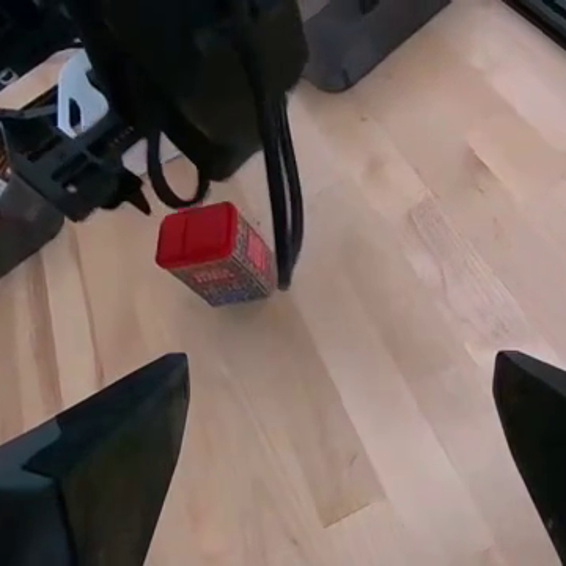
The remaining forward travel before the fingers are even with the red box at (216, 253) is 25.7 cm.
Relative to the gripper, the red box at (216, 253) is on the left.
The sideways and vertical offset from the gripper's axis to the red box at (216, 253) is 6.5 cm to the left and 5.3 cm down.
